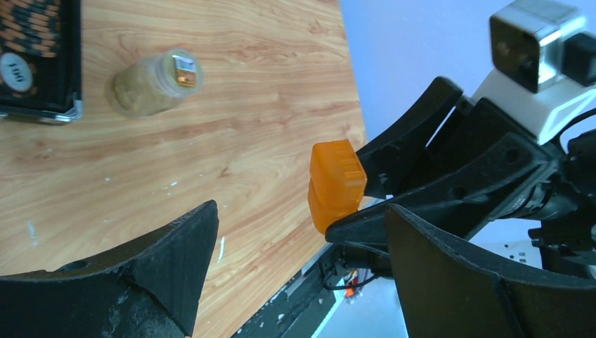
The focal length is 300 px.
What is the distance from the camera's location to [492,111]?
7.41 inches

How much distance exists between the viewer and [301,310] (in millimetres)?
513

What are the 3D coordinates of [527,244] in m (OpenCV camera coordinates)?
(0.343, 0.111, 0.460)

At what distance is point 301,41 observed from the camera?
60.3cm

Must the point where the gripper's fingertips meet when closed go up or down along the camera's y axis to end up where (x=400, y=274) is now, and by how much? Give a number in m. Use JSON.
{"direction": "down", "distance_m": 0.024}

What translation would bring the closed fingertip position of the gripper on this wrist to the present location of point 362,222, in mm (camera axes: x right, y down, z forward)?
(37, 13, 33)

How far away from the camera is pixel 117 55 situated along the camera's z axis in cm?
30.9

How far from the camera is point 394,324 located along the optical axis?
0.859 metres

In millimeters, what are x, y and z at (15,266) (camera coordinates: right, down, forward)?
(-223, 73, 232)

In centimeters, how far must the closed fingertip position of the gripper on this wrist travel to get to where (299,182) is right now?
39.9

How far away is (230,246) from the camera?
1.336ft

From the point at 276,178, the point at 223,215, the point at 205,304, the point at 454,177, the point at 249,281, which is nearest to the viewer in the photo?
the point at 454,177

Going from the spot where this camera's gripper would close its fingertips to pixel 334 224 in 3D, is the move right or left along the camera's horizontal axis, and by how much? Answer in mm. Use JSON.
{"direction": "right", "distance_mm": 20}

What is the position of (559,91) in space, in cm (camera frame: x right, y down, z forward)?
(14.3, -4.5, 16.8)

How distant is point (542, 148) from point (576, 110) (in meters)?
0.035

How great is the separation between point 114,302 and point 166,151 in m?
0.305

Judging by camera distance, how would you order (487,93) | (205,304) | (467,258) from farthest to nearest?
(205,304) > (487,93) > (467,258)

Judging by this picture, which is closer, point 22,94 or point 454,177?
point 454,177

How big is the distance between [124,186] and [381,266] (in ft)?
1.487

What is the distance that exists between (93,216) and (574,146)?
1.285 feet

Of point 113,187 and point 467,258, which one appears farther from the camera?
point 113,187

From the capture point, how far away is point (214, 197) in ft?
1.289

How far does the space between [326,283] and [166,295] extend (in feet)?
1.715

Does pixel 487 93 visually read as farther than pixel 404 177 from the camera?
No

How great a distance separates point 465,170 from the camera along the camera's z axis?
17.3 centimetres

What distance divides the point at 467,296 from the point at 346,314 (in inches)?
24.68

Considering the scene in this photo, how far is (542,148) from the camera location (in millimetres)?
158
